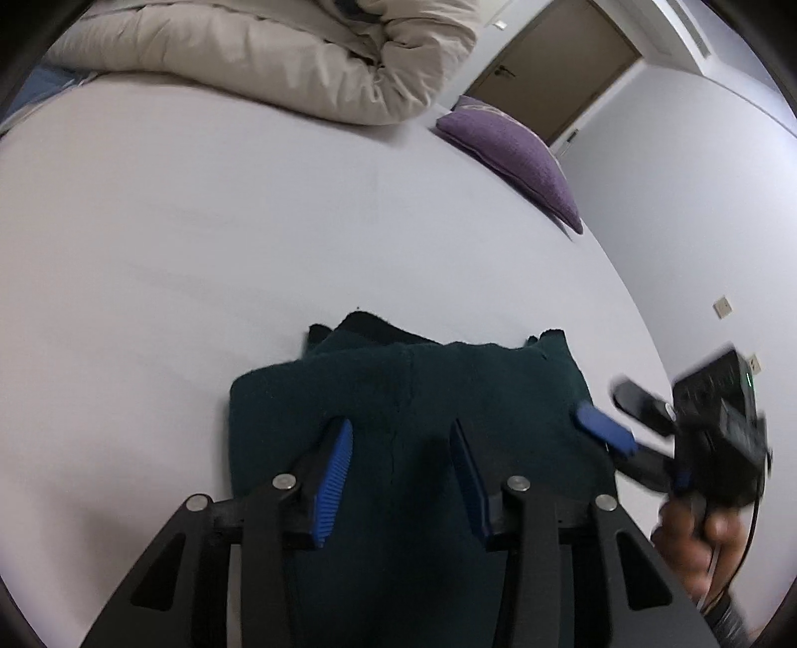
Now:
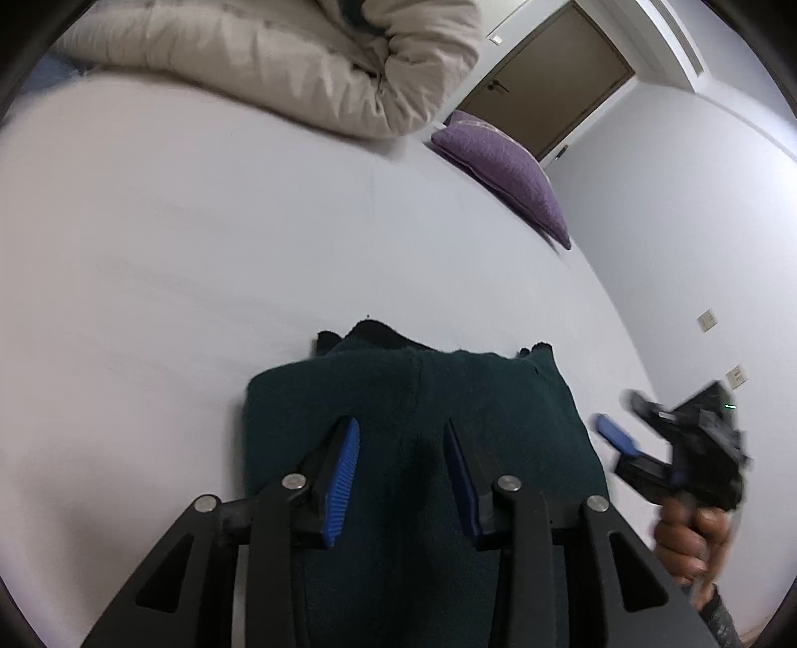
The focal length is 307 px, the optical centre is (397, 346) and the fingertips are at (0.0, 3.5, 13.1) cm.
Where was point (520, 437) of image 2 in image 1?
[520, 429]
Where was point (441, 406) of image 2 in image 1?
[437, 399]
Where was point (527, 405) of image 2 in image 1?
[528, 395]
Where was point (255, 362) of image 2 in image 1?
[246, 355]
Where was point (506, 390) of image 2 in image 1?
[509, 380]
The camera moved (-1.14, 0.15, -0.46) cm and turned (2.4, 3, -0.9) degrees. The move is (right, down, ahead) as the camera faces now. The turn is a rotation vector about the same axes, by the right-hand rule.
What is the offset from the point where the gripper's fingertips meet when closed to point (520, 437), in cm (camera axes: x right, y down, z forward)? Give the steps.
In image 1: (520, 429)
Lens distortion: too large to triangulate
Depth by eye ≈ 16.3 cm
Right of the camera ≈ 7.2 cm
Down from the camera ≈ 5.3 cm
From the fingertips = (right, down, depth) − fingertips = (7.2, 5.3, 16.3) − (0.0, 3.5, 13.1) = (7.2, 1.8, 3.2) cm
Between the fingers? no
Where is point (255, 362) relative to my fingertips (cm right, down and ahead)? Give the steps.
In image 1: (246, 355)
Lens distortion: too large to triangulate
Depth by eye ≈ 13.1 cm
Right of the camera ≈ -6.6 cm
Down from the camera ≈ 0.7 cm
From the fingertips = (right, down, depth) − fingertips = (-6.6, 0.7, 13.1) − (0.0, 3.5, 13.1) = (-6.6, -2.8, 0.0) cm
Between the fingers? no
